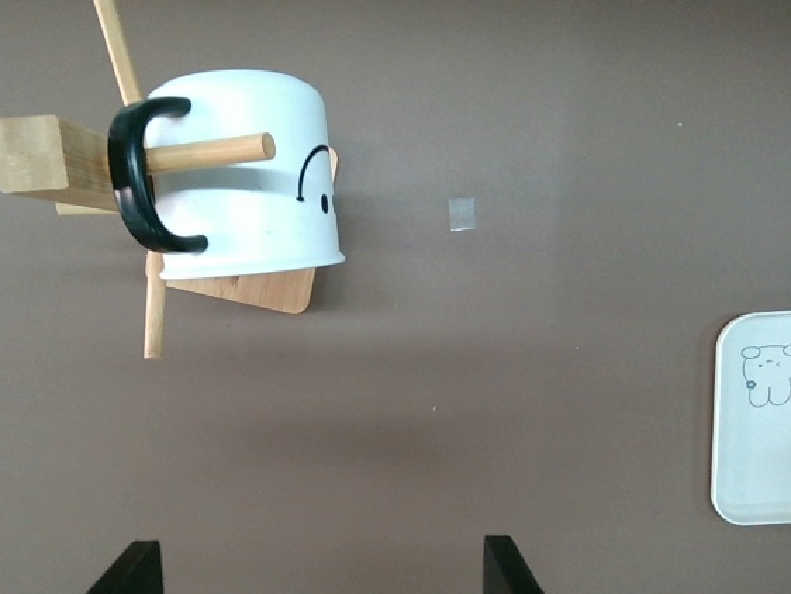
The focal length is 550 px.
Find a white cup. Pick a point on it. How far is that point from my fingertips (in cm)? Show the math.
Where the fingertips would meet: at (326, 550), depth ≈ 16.4 cm
White cup: at (266, 218), depth ≈ 24.2 cm
Ahead = object depth − fingertip depth = 24.2 − 16.4 = 7.8 cm
Right of the fingertips ≈ -3.1 cm
Down from the fingertips ≈ -11.8 cm
Distance = √(ahead² + right² + down²) = √(7.8² + (-3.1)² + (-11.8)²) = 14.5 cm
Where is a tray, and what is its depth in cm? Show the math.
Pixel: (760, 358)
Edges: (758, 313), (758, 524)
Size in pixels = 524 − 313 = 211 px
Actual size ≈ 21.9 cm
Distance from the camera = focal length × actual size ÷ size in pixels = 550 × 21.9 ÷ 211 = 57.1 cm
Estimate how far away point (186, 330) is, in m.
0.541
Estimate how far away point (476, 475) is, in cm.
55.8
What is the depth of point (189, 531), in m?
0.574
